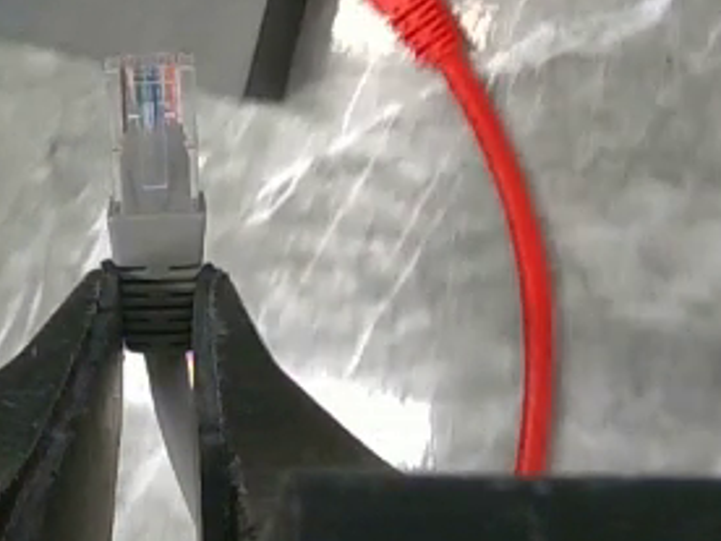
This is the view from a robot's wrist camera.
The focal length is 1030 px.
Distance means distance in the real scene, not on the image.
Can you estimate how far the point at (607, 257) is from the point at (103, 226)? 119 mm.
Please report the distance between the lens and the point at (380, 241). 237 mm.
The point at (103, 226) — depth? 255 mm.
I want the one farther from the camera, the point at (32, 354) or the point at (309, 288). The point at (309, 288).
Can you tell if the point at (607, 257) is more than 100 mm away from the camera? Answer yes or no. Yes.
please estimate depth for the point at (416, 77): 230 mm.
